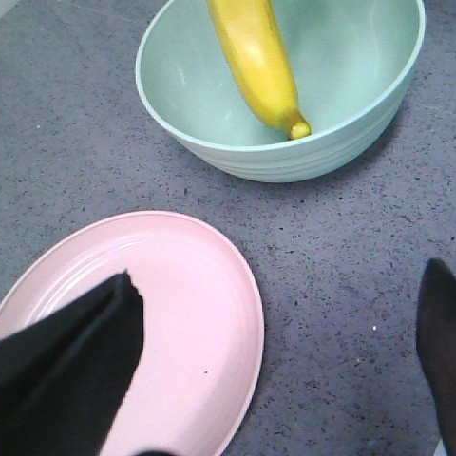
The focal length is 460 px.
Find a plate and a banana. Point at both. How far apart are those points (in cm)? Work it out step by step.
Plate: pixel (186, 403), depth ≈ 29.2 cm
Banana: pixel (245, 24), depth ≈ 31.8 cm
Difference in the image plane ≈ 24.8 cm
Depth difference = 31.8 - 29.2 = 2.6 cm
Straight-line distance = √(difference in the image plane² + depth difference²) = √(24.8² + 2.6²) = 24.9 cm
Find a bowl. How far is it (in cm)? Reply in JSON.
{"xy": [352, 49], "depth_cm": 37.8}
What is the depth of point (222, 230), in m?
0.356
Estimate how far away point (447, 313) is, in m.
0.104
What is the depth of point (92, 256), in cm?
35.2
